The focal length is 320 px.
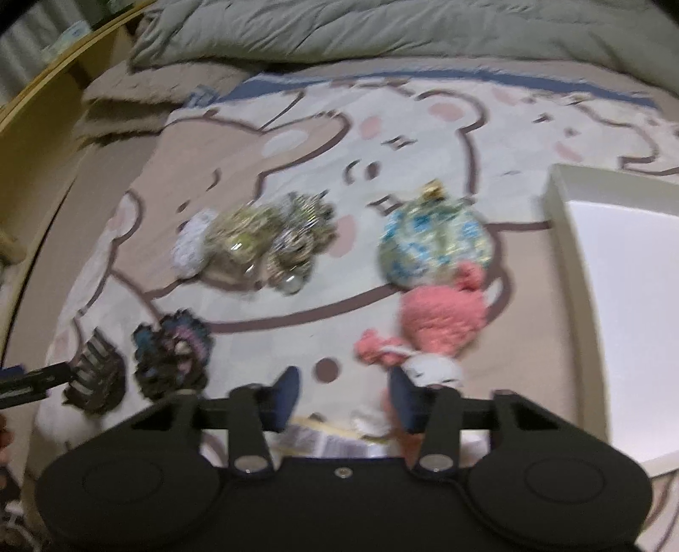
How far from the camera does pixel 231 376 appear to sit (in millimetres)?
253

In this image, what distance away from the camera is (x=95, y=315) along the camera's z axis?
315 millimetres

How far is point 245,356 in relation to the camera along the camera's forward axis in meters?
0.26

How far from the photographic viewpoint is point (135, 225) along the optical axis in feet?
1.25

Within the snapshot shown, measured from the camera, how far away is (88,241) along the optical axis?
427 mm

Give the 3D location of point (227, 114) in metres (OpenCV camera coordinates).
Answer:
(-0.199, -0.300, 0.439)

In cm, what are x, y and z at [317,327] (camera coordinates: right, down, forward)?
(-2.4, 2.7, 25.7)

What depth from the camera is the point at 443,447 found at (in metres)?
0.06

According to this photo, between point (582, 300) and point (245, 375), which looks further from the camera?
point (245, 375)

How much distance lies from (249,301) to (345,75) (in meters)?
0.47

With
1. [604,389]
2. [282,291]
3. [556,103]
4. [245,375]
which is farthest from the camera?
[556,103]

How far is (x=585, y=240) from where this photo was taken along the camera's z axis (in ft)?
0.78

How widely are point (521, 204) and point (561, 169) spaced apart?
0.193 feet

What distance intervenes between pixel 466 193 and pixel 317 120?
236mm

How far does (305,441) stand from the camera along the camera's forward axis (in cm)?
16.4

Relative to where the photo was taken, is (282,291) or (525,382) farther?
(282,291)

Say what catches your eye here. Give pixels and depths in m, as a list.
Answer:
- grey duvet (382, 30): 0.459 m
- paper tag (322, 437): 0.165 m
- pink crochet doll (437, 322): 0.198 m
- scrunchie (169, 356): 0.229 m
- floral pouch (432, 242): 0.242 m
- white open box (615, 297): 0.210 m

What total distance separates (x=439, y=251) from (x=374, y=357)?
3.77 inches
